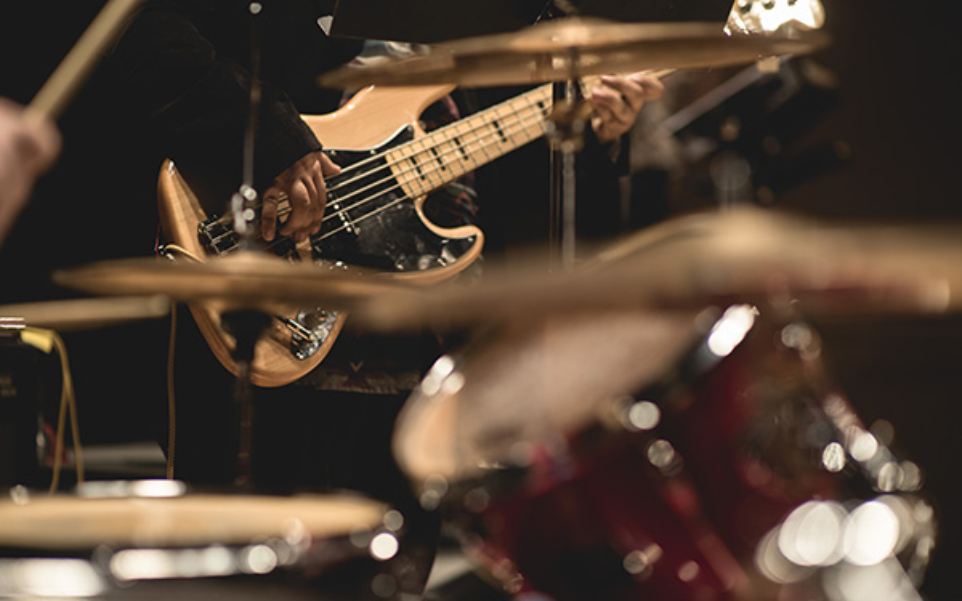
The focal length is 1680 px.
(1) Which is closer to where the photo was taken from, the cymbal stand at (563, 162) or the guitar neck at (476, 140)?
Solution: The cymbal stand, by the look of it.
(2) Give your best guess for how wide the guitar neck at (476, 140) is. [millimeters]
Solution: Looks like 61 millimeters.
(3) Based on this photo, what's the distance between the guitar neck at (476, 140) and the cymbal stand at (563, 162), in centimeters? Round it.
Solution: I'd say 32 centimeters.
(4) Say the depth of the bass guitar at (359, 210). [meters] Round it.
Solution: Roughly 2.02 meters from the viewpoint.
